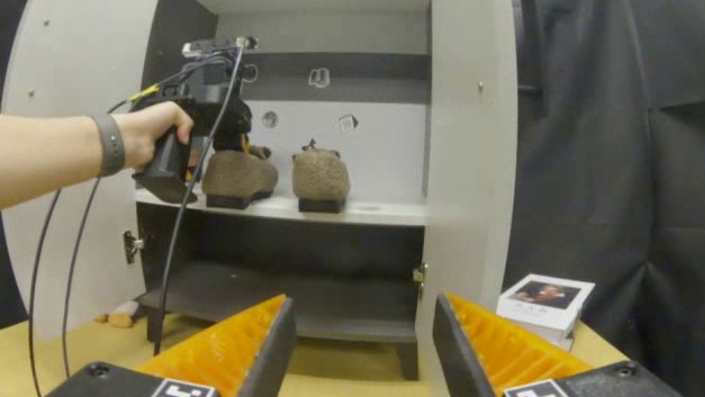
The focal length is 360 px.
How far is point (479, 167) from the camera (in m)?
0.254
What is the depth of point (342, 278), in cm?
64.7
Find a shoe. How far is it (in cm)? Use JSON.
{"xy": [322, 176], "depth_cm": 43.3}
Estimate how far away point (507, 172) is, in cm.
21.3
